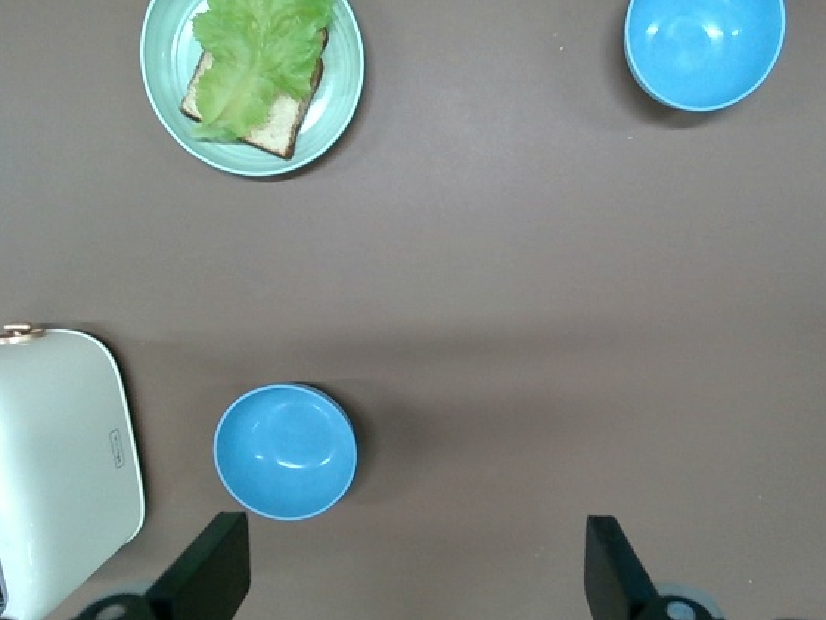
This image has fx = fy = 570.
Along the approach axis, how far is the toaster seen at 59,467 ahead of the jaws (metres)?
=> 0.300 metres
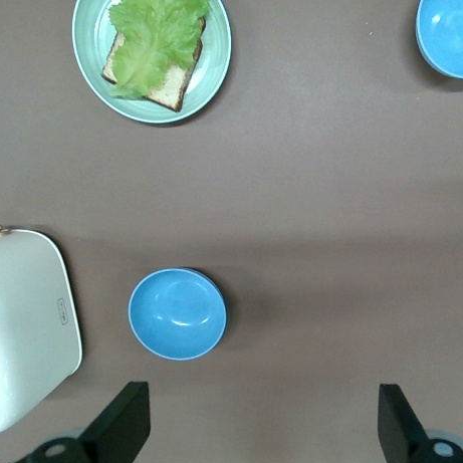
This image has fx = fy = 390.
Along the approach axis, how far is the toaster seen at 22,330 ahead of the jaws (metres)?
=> 0.300 metres
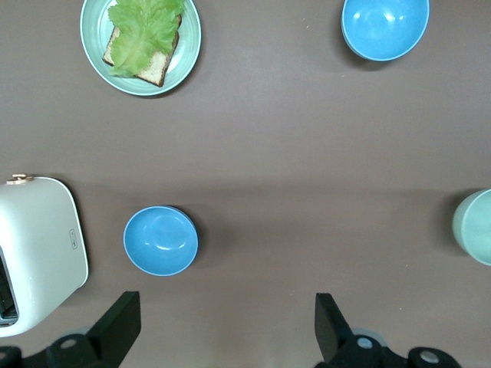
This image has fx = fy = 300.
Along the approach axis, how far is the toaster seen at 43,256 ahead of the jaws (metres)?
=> 0.301 metres
